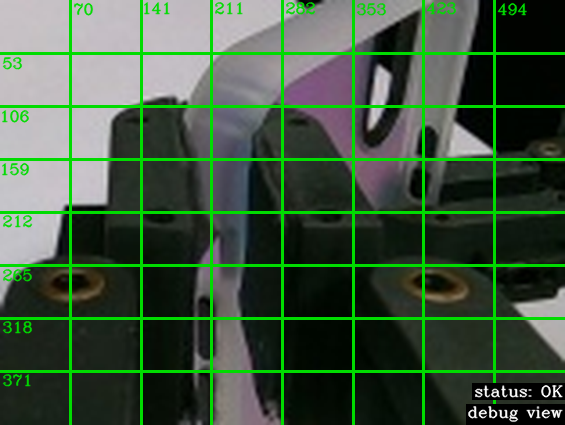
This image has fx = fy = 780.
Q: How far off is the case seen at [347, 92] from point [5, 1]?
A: 12.9 inches.
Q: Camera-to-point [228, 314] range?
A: 4.1 inches.
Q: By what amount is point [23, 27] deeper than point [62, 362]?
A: 13.4 inches.
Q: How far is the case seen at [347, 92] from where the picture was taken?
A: 5.7 inches.
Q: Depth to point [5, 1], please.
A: 16.2 inches.
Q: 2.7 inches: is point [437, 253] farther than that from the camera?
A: Yes.
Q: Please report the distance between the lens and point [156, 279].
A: 3.1 inches.
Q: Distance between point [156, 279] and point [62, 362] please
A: 0.7 inches.
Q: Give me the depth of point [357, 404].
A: 3.2 inches.
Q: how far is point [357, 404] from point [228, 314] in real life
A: 1.1 inches.
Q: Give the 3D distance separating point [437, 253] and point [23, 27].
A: 12.3 inches.
